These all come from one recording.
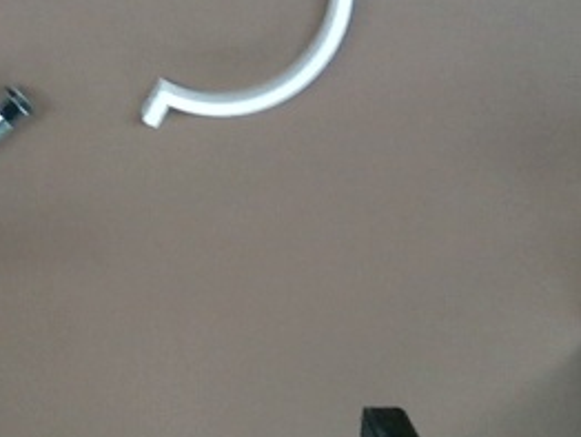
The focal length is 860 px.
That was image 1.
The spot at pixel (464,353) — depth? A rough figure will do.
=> 0.65 meters
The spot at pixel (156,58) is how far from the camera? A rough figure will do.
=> 0.54 meters
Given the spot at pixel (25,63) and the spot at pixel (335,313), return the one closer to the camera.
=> the spot at pixel (25,63)
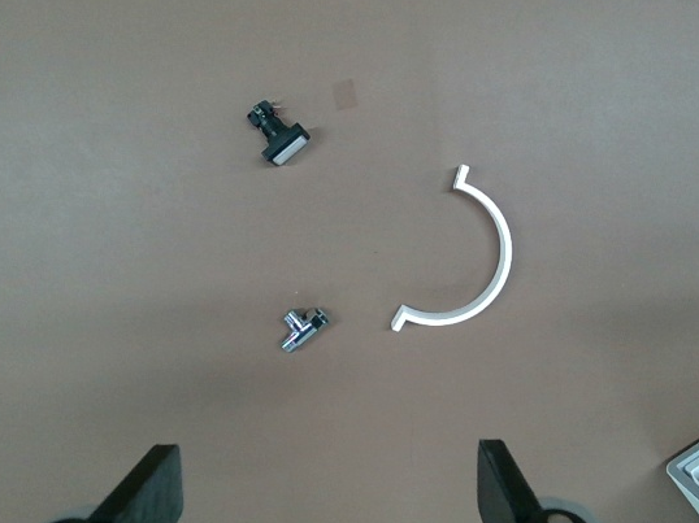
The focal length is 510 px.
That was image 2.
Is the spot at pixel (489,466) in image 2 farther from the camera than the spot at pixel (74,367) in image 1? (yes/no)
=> no
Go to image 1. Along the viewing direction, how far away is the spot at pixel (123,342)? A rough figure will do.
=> 0.60 meters
